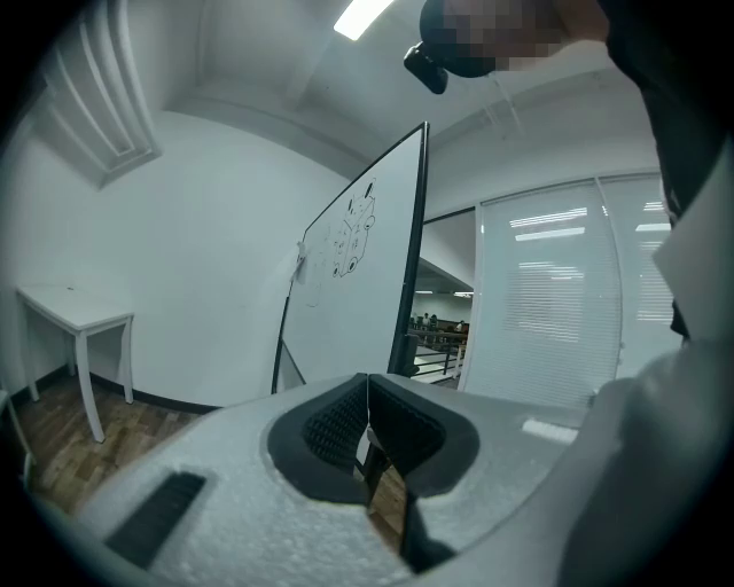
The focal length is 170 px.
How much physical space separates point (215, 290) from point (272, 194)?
36.96 inches

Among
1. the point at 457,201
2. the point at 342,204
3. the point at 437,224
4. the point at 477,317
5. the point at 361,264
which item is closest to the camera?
the point at 361,264

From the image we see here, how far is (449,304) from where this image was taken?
2.093 m

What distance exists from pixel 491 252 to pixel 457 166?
4.268 ft

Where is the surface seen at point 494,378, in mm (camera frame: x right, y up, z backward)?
(994, -689, -1083)

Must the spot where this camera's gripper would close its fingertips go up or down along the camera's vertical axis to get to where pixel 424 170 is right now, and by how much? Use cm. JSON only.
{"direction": "up", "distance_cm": 33.1}

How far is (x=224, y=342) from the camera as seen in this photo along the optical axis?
1.118 meters

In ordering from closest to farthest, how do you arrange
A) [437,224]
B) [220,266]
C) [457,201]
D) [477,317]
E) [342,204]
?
[342,204], [220,266], [477,317], [457,201], [437,224]

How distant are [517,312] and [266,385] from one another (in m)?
2.155

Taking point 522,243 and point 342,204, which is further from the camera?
point 522,243

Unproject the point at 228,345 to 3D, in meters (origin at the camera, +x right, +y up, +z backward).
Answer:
(-1.106, -0.442, -1.138)

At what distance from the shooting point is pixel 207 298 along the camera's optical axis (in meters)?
1.048

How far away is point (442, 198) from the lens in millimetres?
1881

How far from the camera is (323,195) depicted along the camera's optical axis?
157.2cm

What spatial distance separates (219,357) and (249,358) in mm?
246

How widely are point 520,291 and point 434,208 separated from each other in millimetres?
1400

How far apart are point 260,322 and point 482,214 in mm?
2233

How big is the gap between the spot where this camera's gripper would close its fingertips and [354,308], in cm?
33.8

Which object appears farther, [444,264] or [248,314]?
[444,264]

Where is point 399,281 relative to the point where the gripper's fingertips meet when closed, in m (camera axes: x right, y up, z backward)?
(0.055, 0.071, -0.219)

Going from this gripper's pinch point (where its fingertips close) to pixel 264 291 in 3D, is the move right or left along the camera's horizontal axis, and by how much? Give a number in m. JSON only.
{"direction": "left", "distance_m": 0.847}

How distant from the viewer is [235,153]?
1.075 m

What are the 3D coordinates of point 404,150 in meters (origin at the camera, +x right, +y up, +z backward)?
(0.109, 0.411, -0.422)

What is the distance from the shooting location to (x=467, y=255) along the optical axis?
6.179ft

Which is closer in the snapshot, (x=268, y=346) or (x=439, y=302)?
(x=268, y=346)

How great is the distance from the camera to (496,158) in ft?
4.454

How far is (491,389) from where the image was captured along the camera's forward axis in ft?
3.535
